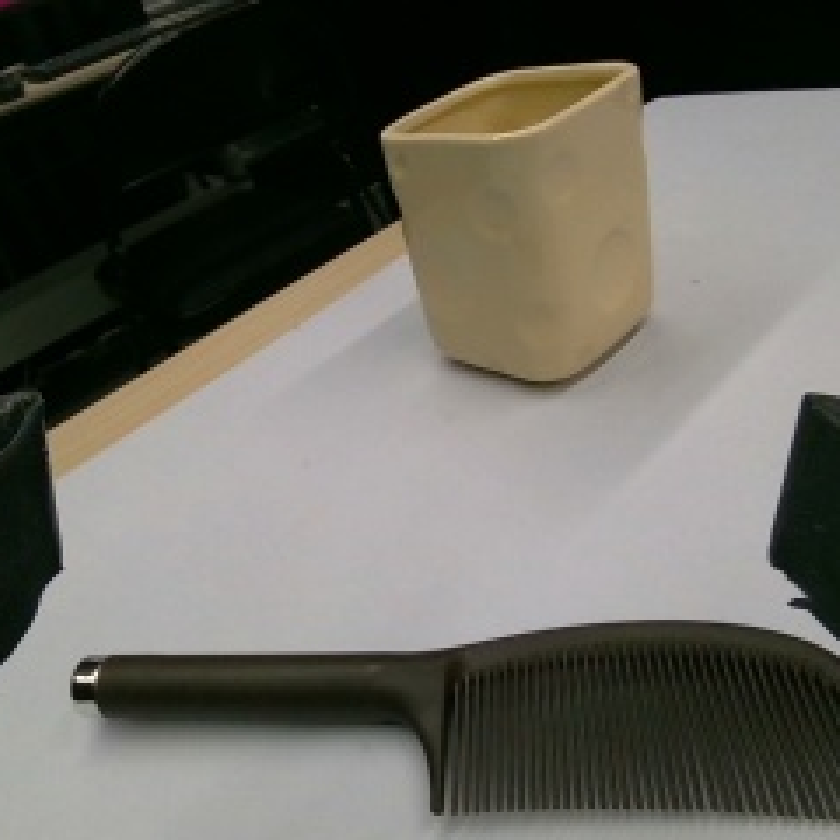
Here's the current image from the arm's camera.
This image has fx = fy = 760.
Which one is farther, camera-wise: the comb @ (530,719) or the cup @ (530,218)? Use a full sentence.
Comparing how far the comb @ (530,719) and the cup @ (530,218) are from the camera, the farther is the cup.

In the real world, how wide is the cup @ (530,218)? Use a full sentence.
The cup @ (530,218) is roughly 0.100 m across.

